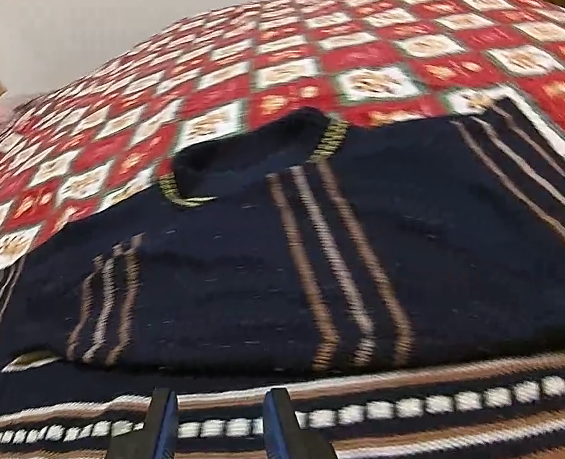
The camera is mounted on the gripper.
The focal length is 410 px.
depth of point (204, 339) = 21.1 cm.
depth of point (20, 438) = 19.6 cm.
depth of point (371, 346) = 17.9 cm.
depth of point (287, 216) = 26.8 cm.
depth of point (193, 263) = 25.5 cm.
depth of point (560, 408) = 13.1 cm.
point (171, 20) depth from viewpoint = 192.5 cm.
